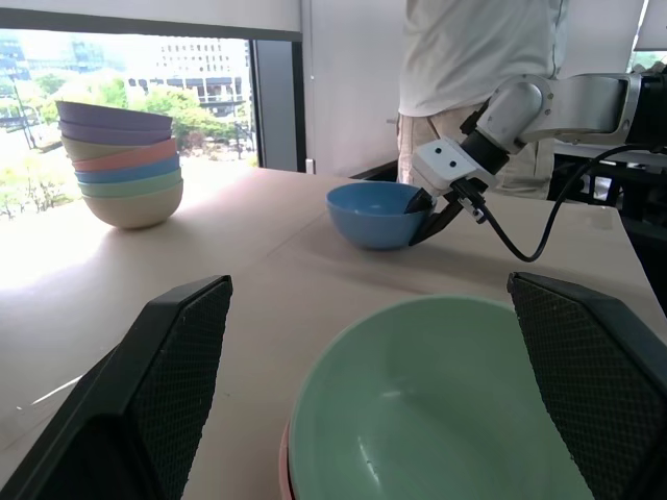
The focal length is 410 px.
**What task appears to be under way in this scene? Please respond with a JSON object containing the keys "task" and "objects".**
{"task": "handling and possibly stacking bowls with robot arms", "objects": ["green bowl", "blue bowl", "stack of colourful bowls"]}

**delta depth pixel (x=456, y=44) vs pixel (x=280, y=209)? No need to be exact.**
Approximately 30 cm

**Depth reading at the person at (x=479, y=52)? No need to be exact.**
Approximately 90 cm

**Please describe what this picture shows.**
A gripper's two black fingers frame a green bowl on a pale table, while another robot arm reaches to a blue bowl, a stack of colourful bowls stands by a window, and a person in a white top stands behind the table.

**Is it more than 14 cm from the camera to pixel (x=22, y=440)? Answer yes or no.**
Yes

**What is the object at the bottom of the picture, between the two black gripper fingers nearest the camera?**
It is a green bowl, with the edge of a pinkish one visible beneath it.

